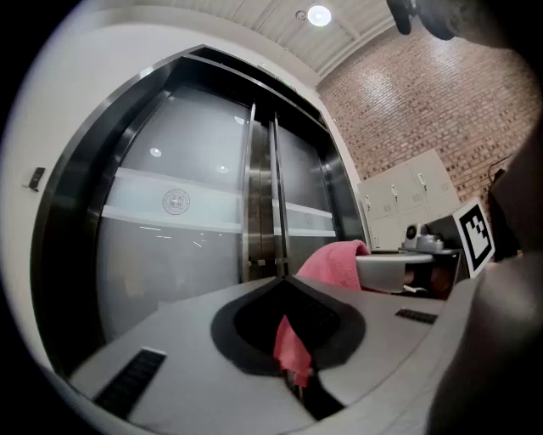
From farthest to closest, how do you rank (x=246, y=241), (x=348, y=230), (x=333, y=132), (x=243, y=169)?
(x=333, y=132), (x=348, y=230), (x=243, y=169), (x=246, y=241)

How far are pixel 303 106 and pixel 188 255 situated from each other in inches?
84.43

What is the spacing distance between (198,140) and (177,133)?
13.3 centimetres

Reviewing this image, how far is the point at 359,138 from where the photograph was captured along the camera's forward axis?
1.621 metres

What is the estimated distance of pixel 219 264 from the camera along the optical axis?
53.9 centimetres

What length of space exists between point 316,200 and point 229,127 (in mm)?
950

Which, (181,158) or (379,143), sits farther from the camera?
(379,143)

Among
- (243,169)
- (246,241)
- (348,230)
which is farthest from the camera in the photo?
(348,230)

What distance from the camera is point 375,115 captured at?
54.13 inches

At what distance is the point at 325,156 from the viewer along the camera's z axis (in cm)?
145.4

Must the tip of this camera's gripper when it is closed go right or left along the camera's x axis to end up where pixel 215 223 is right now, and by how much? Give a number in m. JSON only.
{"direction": "left", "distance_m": 0.308}

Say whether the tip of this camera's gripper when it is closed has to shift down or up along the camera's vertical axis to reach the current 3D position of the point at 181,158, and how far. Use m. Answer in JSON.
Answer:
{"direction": "up", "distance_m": 0.359}

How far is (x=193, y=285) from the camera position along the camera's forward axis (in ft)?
1.470

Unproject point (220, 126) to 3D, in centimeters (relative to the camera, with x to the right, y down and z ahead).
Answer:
(-40.4, -63.8, 76.0)

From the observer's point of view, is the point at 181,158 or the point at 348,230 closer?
the point at 181,158

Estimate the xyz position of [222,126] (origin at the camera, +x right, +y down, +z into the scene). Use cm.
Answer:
(-39.0, -64.5, 77.3)

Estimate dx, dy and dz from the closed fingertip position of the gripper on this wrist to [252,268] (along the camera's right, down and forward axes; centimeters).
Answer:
(-11.6, 18.1, 42.8)

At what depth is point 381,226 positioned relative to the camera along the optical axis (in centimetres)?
101.3

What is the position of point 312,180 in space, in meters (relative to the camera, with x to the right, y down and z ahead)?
(0.351, -0.342, 1.203)

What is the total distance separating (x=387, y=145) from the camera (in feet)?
4.163

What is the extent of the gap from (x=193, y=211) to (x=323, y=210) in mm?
1038

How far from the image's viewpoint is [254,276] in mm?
527

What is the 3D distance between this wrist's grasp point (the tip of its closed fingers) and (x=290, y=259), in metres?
0.593

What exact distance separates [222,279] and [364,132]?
8.091ft

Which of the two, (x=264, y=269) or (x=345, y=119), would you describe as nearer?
(x=264, y=269)

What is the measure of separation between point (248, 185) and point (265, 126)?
0.715 meters

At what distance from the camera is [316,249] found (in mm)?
953
